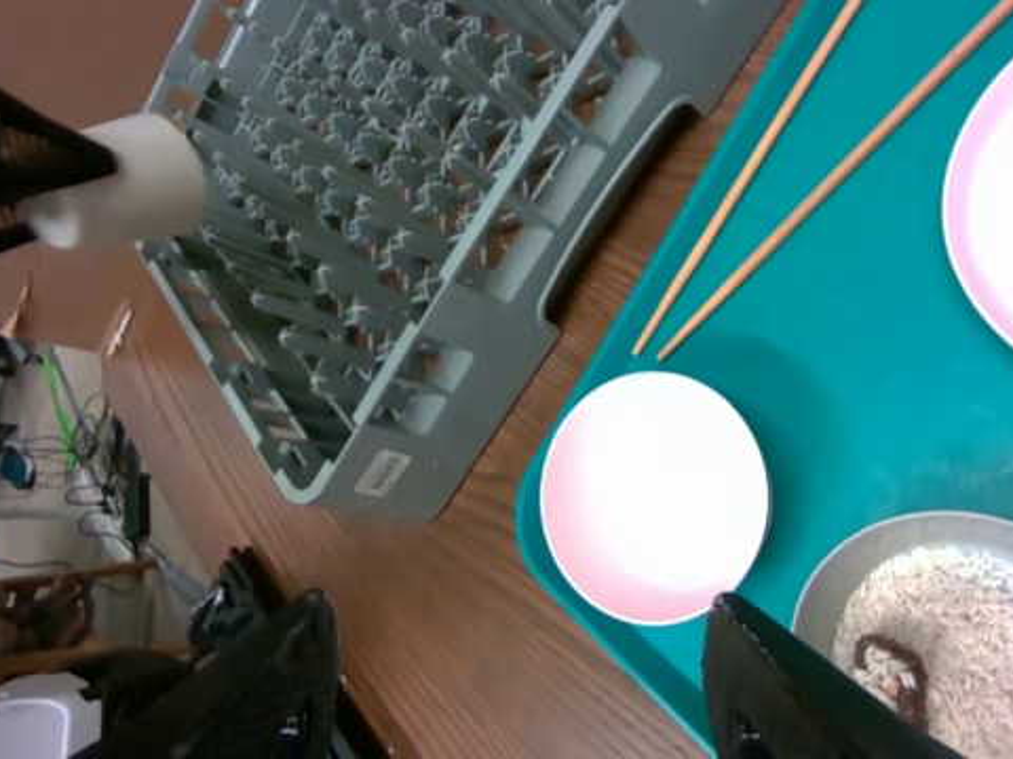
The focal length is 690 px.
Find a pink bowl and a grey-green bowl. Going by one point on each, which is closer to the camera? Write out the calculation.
Pink bowl: pixel (655, 496), depth: about 37.1 cm
Grey-green bowl: pixel (999, 633), depth: about 26.7 cm
Comparison: 26.7 < 37.1
Closer to the camera: grey-green bowl
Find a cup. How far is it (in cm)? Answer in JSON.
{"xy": [123, 180], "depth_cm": 39.0}
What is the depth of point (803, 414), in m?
0.338
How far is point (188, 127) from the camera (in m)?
0.683
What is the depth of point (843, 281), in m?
0.339
